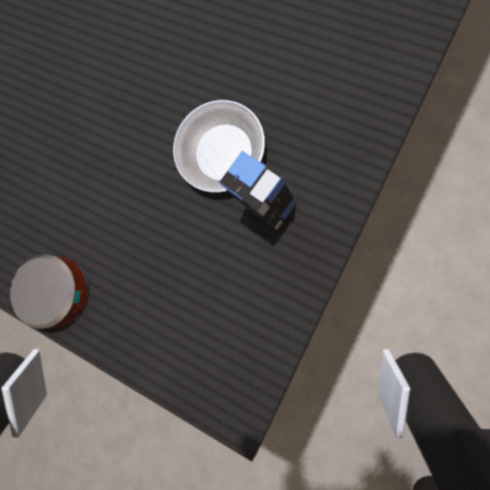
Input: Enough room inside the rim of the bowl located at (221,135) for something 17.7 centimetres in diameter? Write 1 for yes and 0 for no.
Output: 0
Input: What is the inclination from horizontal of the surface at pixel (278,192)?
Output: roughly 90 deg
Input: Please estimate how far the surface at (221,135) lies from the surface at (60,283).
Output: roughly 25.1 centimetres
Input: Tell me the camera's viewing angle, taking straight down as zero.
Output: roughly 15 deg
